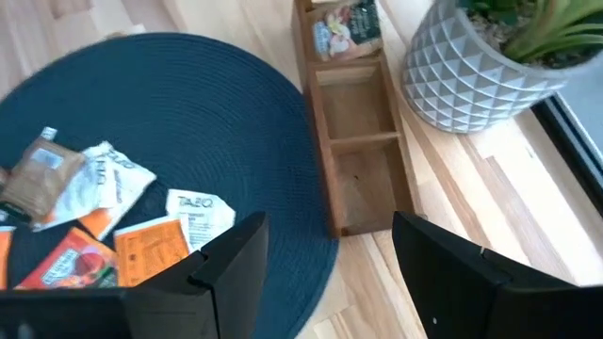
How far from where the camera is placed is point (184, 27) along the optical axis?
0.34 metres

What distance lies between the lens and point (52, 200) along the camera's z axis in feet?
0.92

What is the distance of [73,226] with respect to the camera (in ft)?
0.94

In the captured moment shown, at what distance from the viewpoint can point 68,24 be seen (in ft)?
1.10

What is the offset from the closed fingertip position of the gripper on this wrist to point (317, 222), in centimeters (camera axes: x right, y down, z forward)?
(0.0, 3.3, 19.1)

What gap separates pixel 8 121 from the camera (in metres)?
0.30

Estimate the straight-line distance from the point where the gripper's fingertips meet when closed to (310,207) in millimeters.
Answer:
195

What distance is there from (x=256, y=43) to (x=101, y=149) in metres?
0.19

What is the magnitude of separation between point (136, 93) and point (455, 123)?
33.0 centimetres

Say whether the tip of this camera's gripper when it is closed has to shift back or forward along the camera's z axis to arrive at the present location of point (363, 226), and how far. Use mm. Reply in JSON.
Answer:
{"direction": "forward", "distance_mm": 137}

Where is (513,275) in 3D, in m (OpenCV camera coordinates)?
(0.041, 0.021, 0.061)

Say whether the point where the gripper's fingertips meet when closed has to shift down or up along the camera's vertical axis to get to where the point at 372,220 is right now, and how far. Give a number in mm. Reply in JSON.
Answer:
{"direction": "down", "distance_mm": 31}

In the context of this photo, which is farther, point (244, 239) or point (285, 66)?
point (285, 66)

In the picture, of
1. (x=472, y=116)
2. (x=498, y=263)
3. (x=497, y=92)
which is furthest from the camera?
(x=472, y=116)

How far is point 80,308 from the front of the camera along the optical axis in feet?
0.11

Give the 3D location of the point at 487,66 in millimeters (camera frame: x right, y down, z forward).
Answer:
(131, -75, 221)

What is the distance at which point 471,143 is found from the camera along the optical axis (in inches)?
12.96

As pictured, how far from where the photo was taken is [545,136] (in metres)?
0.34

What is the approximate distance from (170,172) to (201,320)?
0.910 feet

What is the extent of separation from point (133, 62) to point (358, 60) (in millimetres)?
240

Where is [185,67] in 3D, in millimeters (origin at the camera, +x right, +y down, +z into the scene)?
(-132, -111, 330)

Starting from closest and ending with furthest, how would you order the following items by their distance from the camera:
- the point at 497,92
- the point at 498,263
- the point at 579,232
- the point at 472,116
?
1. the point at 498,263
2. the point at 497,92
3. the point at 472,116
4. the point at 579,232

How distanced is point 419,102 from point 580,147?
0.586 feet

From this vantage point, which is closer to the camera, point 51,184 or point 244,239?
point 244,239

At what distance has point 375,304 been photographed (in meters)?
0.29
